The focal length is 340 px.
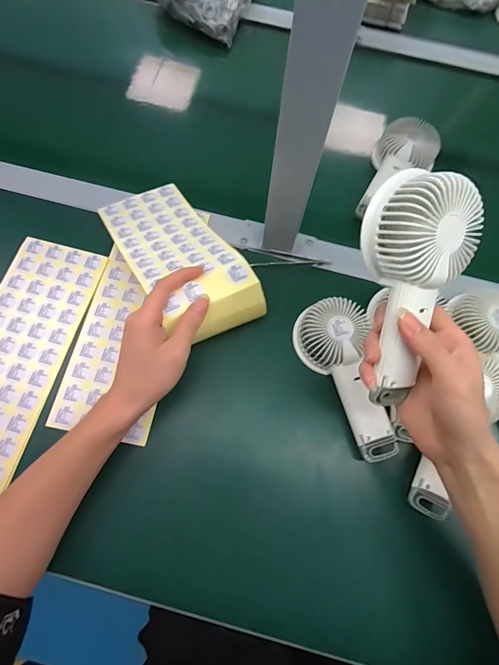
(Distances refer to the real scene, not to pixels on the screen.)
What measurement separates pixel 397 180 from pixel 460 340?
13.6 centimetres

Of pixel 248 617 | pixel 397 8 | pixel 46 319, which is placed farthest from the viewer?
pixel 397 8

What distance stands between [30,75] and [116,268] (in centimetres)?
165.2

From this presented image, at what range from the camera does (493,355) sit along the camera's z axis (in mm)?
384

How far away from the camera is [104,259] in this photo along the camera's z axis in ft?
1.421

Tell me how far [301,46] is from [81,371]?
362mm

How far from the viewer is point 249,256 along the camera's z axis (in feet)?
1.424

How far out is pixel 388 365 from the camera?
10.83 inches

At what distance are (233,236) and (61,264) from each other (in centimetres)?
22.0

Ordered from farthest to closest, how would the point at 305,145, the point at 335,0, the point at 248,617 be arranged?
1. the point at 248,617
2. the point at 305,145
3. the point at 335,0

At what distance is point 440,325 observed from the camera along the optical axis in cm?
28.0

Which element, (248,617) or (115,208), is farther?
(115,208)

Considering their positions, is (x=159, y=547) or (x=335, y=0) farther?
(x=159, y=547)

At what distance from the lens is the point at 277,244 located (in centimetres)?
42.2

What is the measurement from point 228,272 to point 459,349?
0.739ft

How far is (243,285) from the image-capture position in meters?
0.363

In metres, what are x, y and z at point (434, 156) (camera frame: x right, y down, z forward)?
(0.264, -0.251, 0.486)

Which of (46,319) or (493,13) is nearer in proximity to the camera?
(46,319)

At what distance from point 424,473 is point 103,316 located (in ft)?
1.306

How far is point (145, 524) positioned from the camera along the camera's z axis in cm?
36.8

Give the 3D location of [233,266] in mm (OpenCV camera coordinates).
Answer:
(-17, -71, 368)

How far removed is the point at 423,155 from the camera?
48.1 cm

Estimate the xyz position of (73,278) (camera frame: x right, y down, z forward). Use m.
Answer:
(-0.219, -0.068, 0.424)
